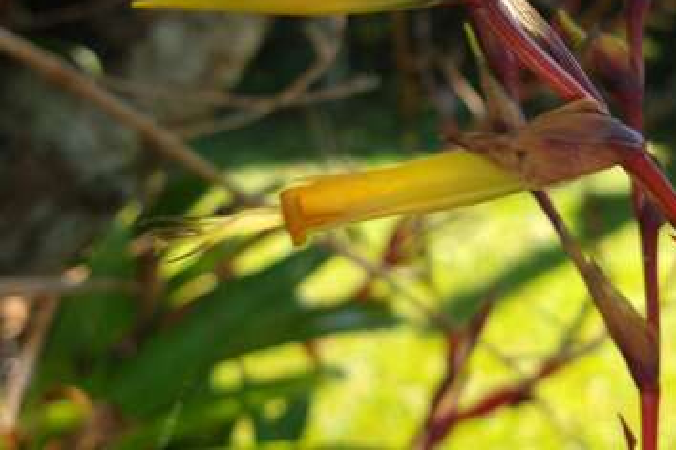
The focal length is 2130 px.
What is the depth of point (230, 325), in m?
1.057
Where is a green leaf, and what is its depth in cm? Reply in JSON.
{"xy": [235, 332], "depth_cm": 104.8}
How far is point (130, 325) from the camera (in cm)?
114.3
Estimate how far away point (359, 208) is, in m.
0.399
